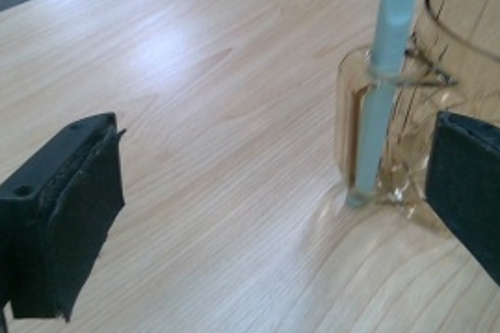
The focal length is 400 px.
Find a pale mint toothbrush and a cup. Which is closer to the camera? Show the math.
Pale mint toothbrush: pixel (396, 6), depth ≈ 13.3 cm
Cup: pixel (495, 32), depth ≈ 17.6 cm
Comparison: 13.3 < 17.6
Closer to the camera: pale mint toothbrush
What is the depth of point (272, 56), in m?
0.297
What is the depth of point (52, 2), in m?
0.361
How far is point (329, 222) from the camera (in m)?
0.199
